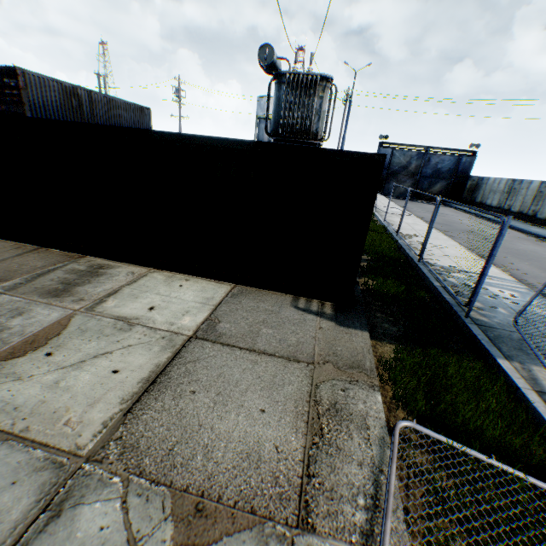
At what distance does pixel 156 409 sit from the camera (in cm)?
307

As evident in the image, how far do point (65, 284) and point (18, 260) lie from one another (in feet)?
6.21

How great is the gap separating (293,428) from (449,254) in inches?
415

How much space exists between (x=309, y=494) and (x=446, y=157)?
131 feet

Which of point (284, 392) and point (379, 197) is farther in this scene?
point (379, 197)

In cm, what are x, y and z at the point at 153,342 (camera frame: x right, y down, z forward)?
(-179, 105, 412)

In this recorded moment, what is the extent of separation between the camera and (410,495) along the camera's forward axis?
97.6 inches

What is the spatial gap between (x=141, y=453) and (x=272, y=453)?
1.27 meters

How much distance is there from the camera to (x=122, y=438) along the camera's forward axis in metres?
2.73

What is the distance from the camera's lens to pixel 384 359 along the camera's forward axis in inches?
181

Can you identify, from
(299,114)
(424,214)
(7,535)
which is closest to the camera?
(7,535)

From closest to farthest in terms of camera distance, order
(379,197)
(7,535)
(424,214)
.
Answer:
1. (7,535)
2. (424,214)
3. (379,197)

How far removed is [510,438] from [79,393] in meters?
4.97

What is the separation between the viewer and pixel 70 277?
5.72 meters

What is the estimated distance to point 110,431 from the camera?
2793mm

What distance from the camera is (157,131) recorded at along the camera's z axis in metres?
5.45

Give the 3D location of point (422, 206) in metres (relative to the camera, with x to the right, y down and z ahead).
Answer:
(15.56, -6.87, 28.38)

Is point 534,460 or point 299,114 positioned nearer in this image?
point 534,460

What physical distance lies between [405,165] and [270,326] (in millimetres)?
36525

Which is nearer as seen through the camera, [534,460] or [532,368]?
[534,460]

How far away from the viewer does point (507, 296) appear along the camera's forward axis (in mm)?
7344

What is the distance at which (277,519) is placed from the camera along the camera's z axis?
7.41 feet

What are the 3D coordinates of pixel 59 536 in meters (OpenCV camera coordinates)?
(-1.58, 1.95, 2.02)
